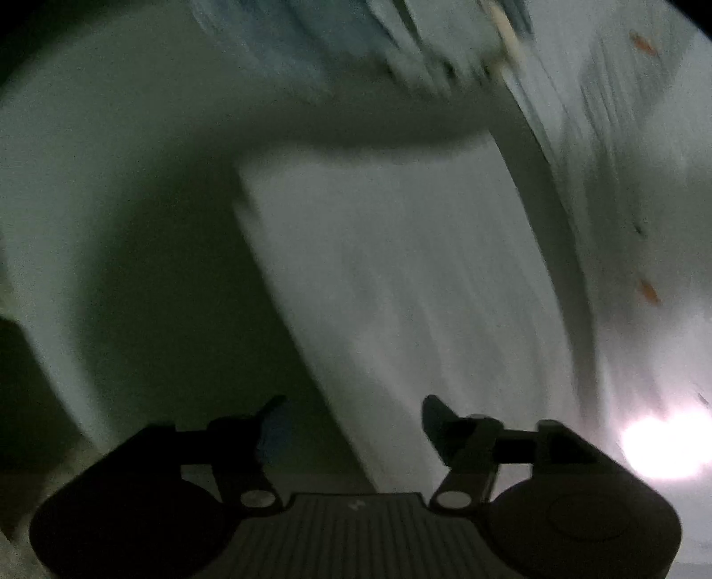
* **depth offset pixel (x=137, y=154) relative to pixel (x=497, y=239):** -7.6 inches
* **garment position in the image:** (x=401, y=285)
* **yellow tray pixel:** not in this picture
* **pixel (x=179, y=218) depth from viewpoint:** 6.3 inches
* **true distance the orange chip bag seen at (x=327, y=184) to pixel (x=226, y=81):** not found
